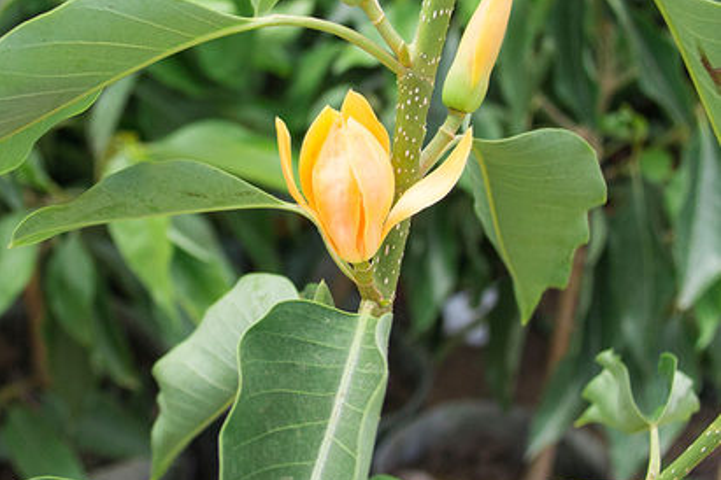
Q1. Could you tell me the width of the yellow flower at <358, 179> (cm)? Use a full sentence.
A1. The estimated width of the yellow flower at <358, 179> is 3.7 centimeters.

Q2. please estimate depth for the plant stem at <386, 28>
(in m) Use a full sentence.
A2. From the lens, the plant stem at <386, 28> is about 0.356 meters away.

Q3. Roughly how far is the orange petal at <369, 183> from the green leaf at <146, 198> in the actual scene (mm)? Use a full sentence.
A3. The vector from the orange petal at <369, 183> to the green leaf at <146, 198> has a length of 67 millimeters.

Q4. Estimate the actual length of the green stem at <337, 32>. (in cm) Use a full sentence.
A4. Tip to tip, the green stem at <337, 32> measures about 3.6 centimeters.

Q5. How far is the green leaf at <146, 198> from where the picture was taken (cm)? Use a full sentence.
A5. The distance between the lens and the green leaf at <146, 198> is 38.1 centimeters.

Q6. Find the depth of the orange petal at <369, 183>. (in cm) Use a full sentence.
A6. The z-distance from the camera to the orange petal at <369, 183> is 34.1 centimeters.

